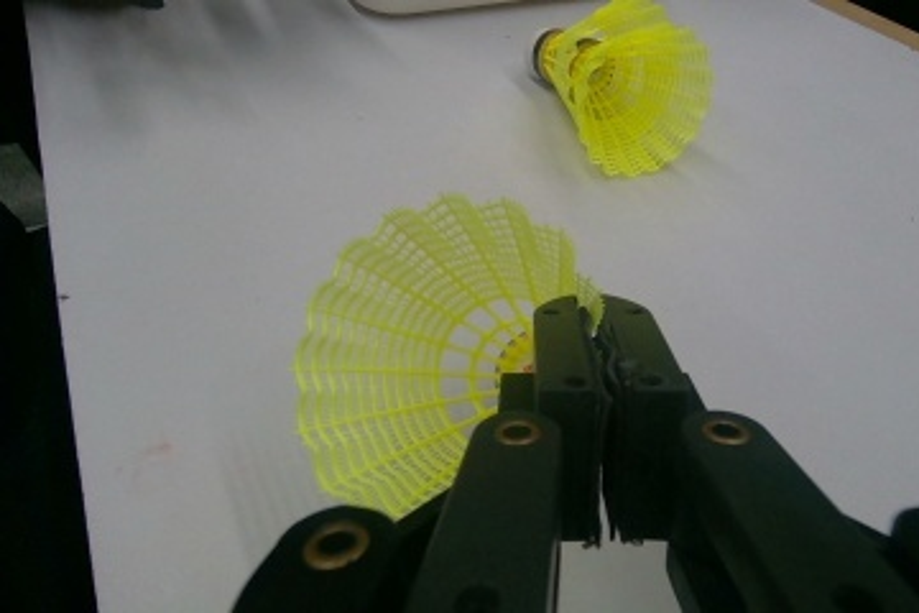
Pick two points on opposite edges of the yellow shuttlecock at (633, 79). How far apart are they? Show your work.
Real size ≈ 6.4 cm
Edges: (573, 118), (698, 38)
Size in the image = √((698 - 573)² + (118 - 38)²) = 148 px
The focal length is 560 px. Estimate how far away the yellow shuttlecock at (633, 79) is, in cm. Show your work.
Depth = focal length · real size / size in the image = 560 · 6.4 / 148 = 24.2 cm
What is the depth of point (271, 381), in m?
0.17
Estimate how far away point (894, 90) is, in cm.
34.1
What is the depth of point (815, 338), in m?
0.20
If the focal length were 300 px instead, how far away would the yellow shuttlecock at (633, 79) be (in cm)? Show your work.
Depth = focal length · real size / size in the image = 300 · 6.4 / 148 = 13.0 cm
